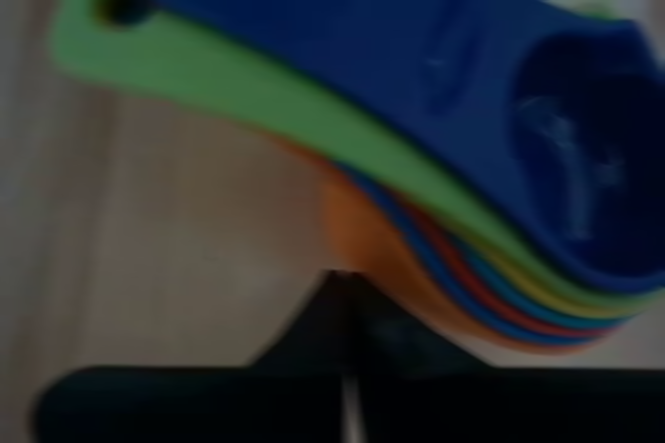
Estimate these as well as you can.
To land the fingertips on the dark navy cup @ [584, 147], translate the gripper 5 cm to the right, 4 cm up and 1 cm back.
